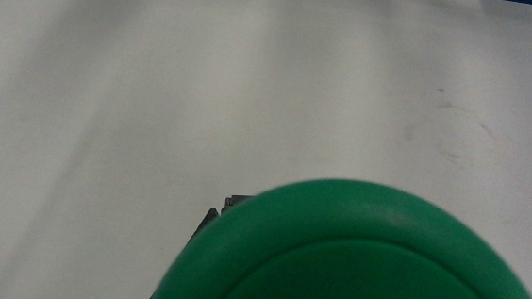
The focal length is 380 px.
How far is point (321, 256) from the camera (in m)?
0.06
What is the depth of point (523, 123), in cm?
33.1
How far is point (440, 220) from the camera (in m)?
0.07
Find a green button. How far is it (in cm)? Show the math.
Location: (340, 279)
Edge pixels: (170, 267), (509, 267)
Apparent span = 509 - 170 = 339 px
Actual span ≈ 6.0 cm
Distance = focal length × actual span / apparent span = 380 × 6.0 / 339 = 6.7 cm
